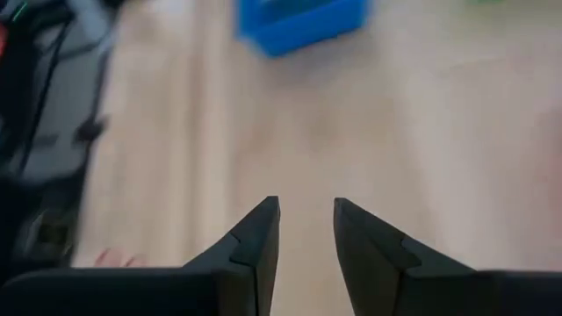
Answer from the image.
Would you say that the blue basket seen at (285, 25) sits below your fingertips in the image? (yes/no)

no

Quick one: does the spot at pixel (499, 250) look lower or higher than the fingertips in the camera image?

lower

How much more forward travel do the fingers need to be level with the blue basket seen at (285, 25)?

0.263 m

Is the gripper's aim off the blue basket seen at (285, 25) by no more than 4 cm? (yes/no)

no

